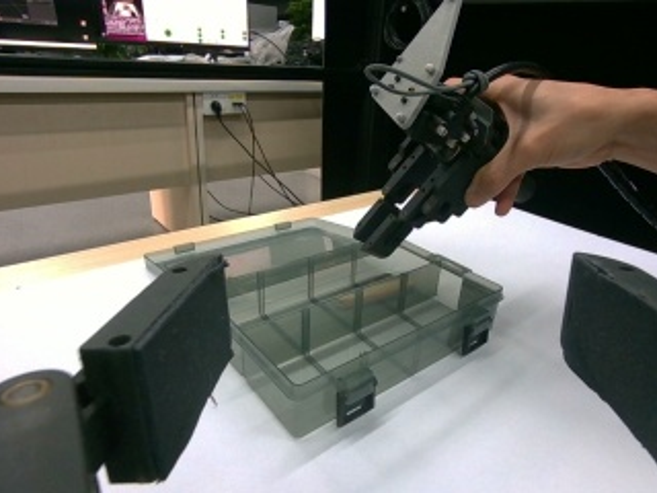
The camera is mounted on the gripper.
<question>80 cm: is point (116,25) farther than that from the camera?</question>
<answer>Yes</answer>
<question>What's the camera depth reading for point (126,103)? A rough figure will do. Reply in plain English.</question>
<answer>From the viewpoint of this photo, point (126,103) is 109 cm away.</answer>
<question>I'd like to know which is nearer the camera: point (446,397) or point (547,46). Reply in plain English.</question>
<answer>Of point (446,397) and point (547,46), the camera is closer to point (446,397).</answer>
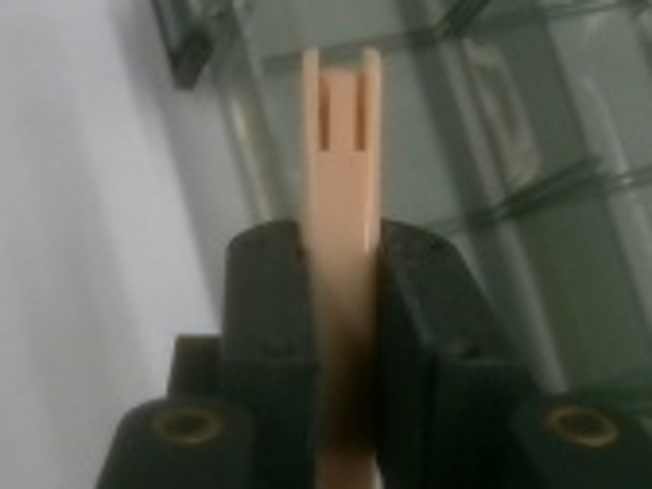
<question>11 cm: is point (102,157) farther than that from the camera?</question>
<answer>Yes</answer>
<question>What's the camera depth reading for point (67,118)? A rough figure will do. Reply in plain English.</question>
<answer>From the viewpoint of this photo, point (67,118) is 19 cm away.</answer>
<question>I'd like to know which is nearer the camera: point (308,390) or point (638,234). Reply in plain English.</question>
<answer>Of point (308,390) and point (638,234), the camera is closer to point (308,390).</answer>
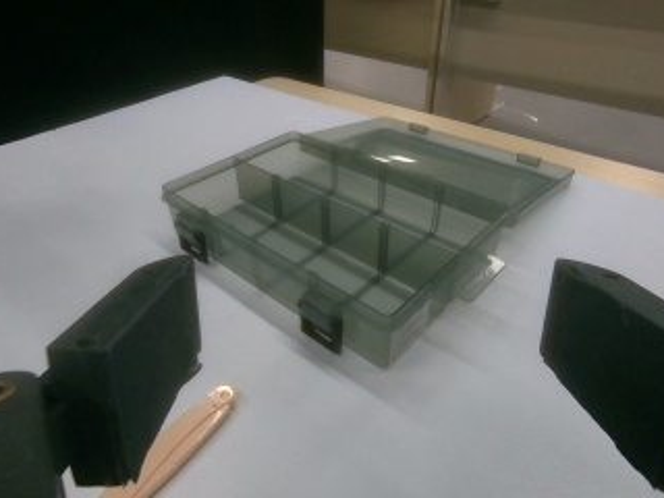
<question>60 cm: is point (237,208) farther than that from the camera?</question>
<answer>No</answer>
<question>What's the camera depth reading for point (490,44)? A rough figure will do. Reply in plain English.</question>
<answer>From the viewpoint of this photo, point (490,44) is 150 cm away.</answer>
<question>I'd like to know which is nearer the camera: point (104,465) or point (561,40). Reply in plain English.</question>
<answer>Of point (104,465) and point (561,40), the camera is closer to point (104,465).</answer>
